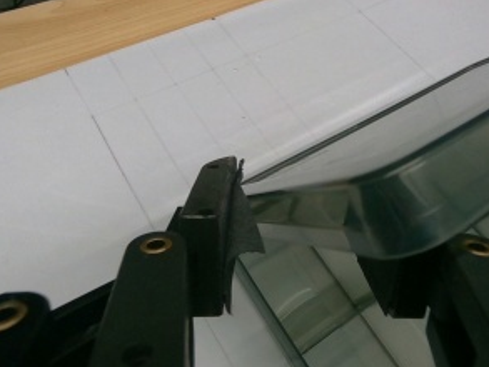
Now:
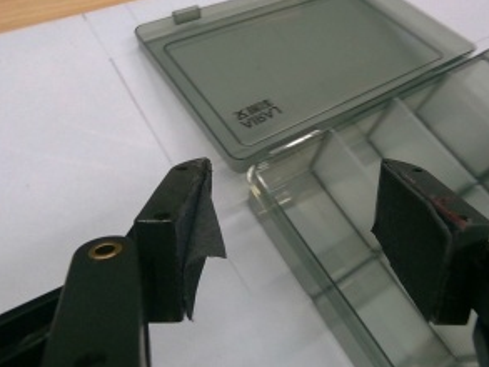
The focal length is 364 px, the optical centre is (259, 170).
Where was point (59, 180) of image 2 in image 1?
[43, 250]
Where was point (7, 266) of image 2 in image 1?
out of view
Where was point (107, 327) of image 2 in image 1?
on the gripper
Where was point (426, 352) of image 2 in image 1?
out of view
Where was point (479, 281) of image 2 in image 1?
on the gripper
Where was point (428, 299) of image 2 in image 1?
on the gripper
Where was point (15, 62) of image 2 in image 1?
out of view
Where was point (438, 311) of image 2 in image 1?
on the gripper
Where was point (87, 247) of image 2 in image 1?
on the gripper
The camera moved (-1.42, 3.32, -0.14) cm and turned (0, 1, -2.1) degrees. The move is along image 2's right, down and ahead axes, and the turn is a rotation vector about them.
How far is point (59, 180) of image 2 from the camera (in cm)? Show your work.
Match in image 1: (43, 250)
Lens distortion: small
With the camera's turn undone = (43, 250) rotated by (0, -1, 2.1) degrees = (31, 243)
Disparity in y = 243 - 180 = 63 px
Pixels from centre = 243 - 170 = 73 px
Depth = (focal length · move down - pixels from centre · move ahead) / disparity = (364 · 3.32 - 73 · (-0.14)) / 63 = (1208.48 - (-10.22)) / 63 = 1218.7 / 63 = 19.3 cm
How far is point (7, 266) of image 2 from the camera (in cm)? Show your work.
Match in image 1: out of view, so can't triangulate
Estimated depth ≈ 17.1 cm
